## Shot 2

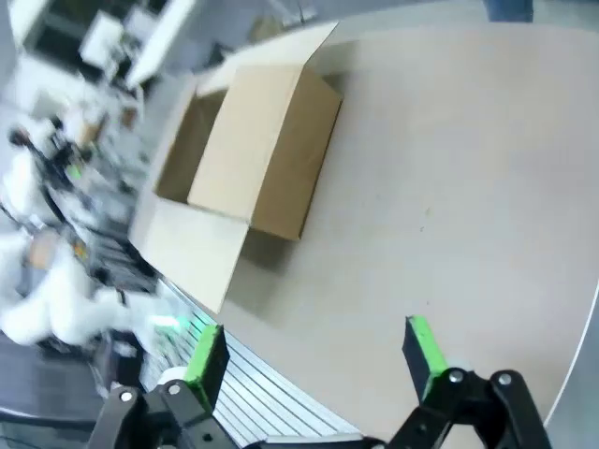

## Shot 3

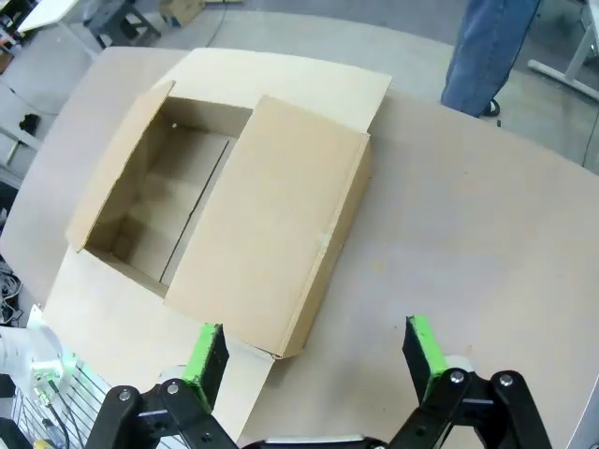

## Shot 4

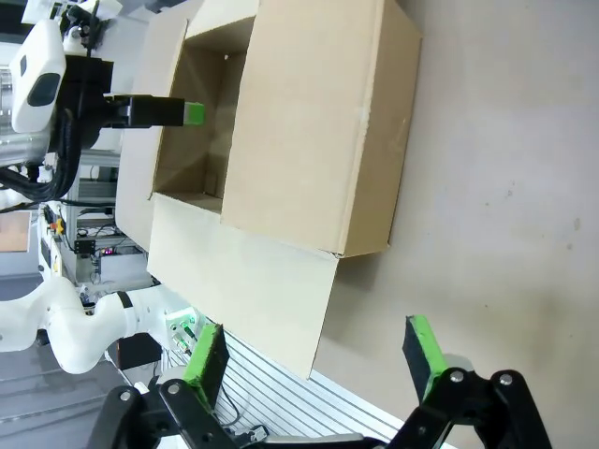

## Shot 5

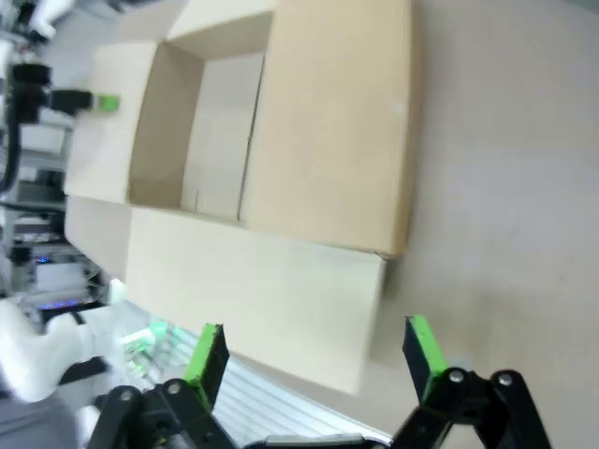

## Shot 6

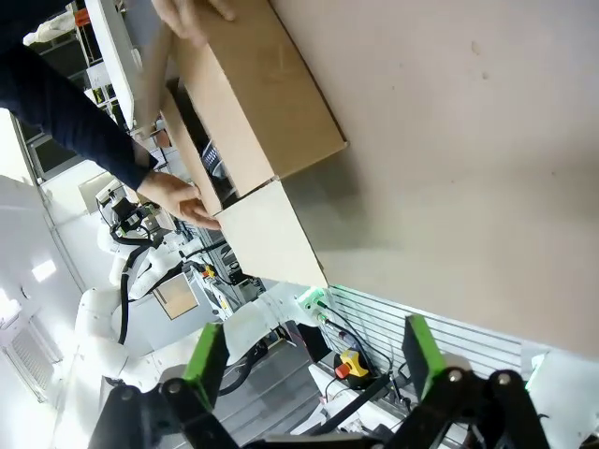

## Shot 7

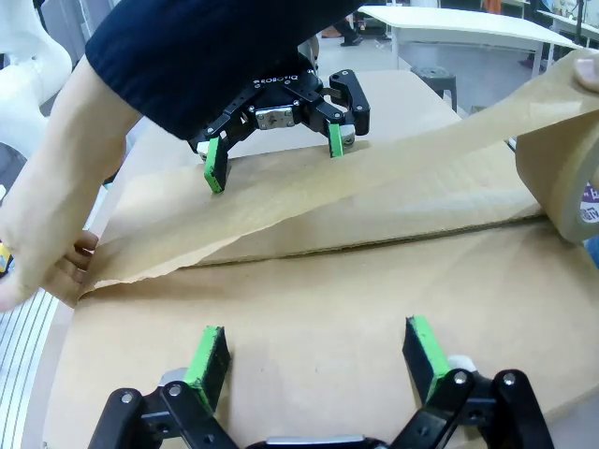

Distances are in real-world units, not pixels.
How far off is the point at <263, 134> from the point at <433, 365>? 49 cm
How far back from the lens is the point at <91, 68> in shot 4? Roughly 24 cm.
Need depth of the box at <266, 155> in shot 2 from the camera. Its depth is about 45 cm.
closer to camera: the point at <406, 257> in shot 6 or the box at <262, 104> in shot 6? The closer one is the box at <262, 104> in shot 6.
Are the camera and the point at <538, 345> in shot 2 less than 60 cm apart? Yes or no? Yes
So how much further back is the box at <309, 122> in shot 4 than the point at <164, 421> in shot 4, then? Depth difference is 19 cm.
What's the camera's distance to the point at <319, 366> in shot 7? That's 15 cm.
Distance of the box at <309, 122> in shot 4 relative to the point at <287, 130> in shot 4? Looks like 2 cm.
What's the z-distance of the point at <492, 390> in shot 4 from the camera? Somewhere near 9 cm.
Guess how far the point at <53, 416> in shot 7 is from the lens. About 13 cm from the camera.
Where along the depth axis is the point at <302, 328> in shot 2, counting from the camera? Around 48 cm.
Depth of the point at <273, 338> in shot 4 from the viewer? I'd say 34 cm.
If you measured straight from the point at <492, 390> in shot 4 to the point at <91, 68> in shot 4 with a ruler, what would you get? Roughly 35 cm in a straight line.
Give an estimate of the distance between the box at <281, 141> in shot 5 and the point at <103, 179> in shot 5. It comes to 31 cm.
